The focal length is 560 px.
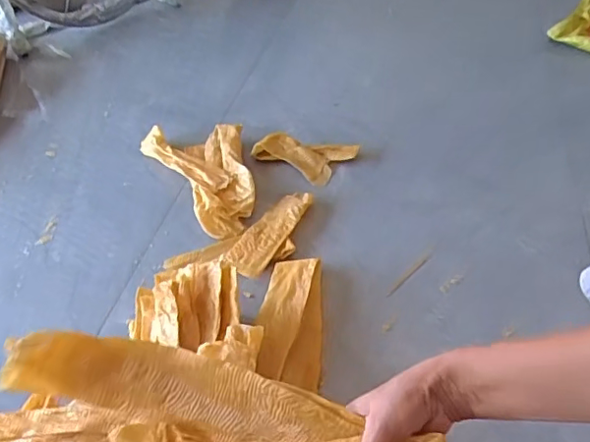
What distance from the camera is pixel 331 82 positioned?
4.914 ft

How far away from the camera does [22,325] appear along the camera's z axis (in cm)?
95.3

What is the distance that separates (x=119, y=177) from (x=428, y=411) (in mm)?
948

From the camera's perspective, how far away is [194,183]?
110.5cm

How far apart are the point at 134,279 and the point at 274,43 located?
2.581 ft

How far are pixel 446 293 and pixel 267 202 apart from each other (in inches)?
16.32

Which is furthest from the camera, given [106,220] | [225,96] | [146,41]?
[146,41]

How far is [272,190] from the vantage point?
1153 millimetres

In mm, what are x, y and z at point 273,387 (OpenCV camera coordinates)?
(-17, 135, 454)

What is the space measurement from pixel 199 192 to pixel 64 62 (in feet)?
2.980

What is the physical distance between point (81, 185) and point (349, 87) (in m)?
0.742

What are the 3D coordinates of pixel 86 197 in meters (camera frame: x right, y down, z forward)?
(-0.432, -0.048, 1.159)

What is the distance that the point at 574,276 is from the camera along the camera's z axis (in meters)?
0.883

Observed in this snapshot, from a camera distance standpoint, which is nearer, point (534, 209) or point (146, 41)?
point (534, 209)

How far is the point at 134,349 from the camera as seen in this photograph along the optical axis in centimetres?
48.7

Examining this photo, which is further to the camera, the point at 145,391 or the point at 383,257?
the point at 383,257

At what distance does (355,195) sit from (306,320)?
32.2cm

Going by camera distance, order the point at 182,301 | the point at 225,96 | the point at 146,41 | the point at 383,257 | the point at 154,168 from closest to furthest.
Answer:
the point at 182,301 → the point at 383,257 → the point at 154,168 → the point at 225,96 → the point at 146,41

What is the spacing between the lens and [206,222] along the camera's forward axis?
104.8 centimetres

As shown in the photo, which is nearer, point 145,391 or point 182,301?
point 145,391

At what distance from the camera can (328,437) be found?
1.466 ft

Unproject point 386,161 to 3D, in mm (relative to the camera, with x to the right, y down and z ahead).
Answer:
(194, -126, 1184)

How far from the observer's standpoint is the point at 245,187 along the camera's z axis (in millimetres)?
1084
